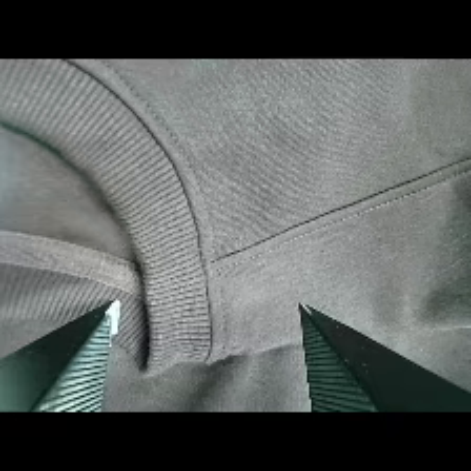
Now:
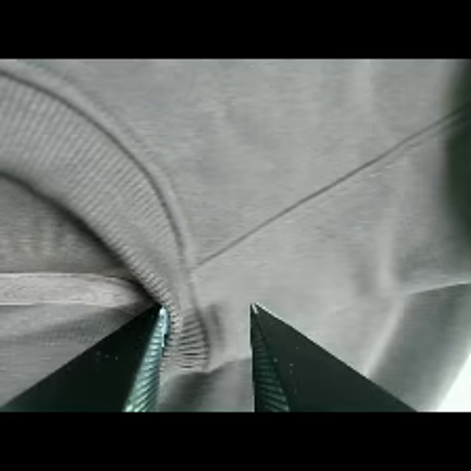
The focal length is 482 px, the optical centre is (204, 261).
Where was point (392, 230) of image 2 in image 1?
out of view
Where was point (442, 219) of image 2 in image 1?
out of view
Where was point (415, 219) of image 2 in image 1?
out of view
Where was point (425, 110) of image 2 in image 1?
out of view
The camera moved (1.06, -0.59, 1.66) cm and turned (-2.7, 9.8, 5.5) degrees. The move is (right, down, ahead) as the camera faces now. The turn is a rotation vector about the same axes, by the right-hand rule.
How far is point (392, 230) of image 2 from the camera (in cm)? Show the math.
Match in image 1: out of view, so can't triangulate
Depth ≈ 20.6 cm
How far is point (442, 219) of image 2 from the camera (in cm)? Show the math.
Match in image 1: out of view, so can't triangulate
Depth ≈ 21.0 cm
